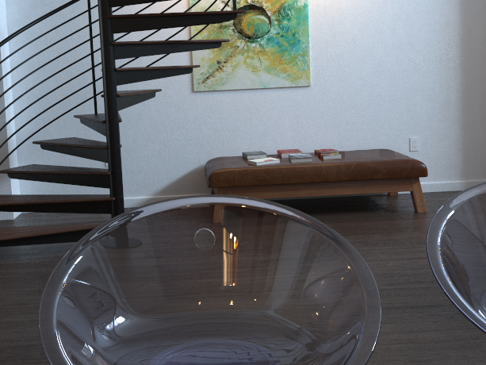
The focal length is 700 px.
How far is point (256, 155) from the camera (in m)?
6.354
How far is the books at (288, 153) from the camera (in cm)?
636.1
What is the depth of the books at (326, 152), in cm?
637.0
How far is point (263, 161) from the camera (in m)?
5.958
